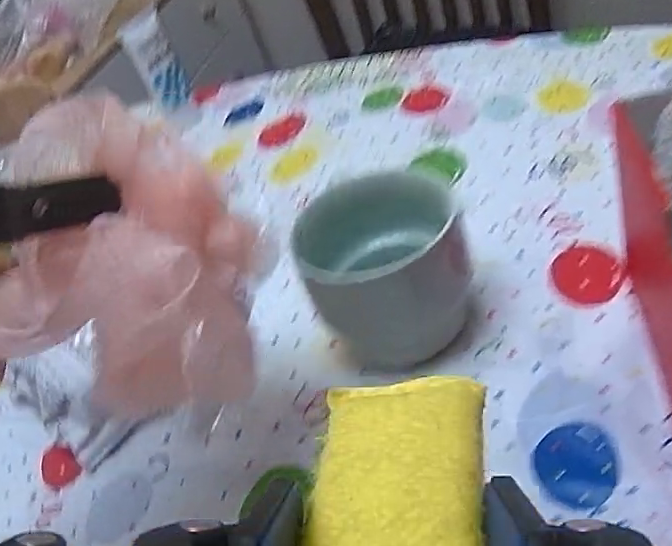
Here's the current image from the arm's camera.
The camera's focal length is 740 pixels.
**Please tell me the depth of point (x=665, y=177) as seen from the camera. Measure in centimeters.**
Approximately 31.9 cm.

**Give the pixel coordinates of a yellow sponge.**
(x=397, y=499)

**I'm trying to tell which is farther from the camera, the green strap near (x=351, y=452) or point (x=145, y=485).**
Not in this picture.

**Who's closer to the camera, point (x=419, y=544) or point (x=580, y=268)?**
Point (x=419, y=544).

